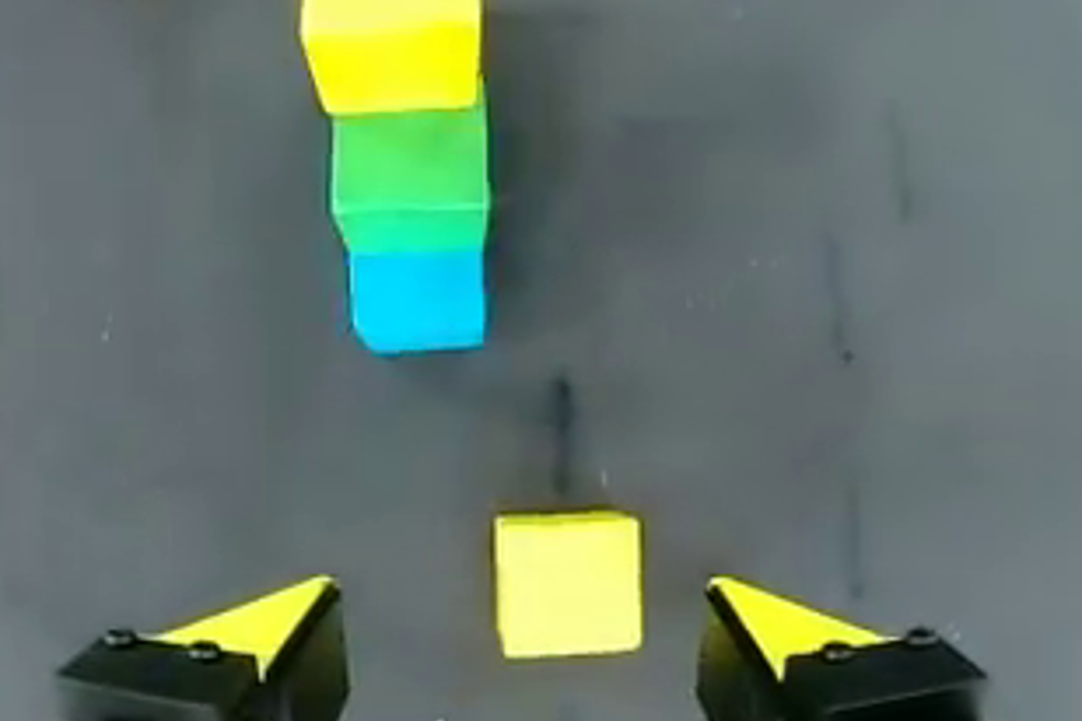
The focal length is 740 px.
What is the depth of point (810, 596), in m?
0.187
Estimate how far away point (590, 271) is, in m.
0.199
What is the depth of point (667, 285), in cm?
20.0
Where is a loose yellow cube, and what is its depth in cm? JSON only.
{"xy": [569, 586], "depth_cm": 15.2}
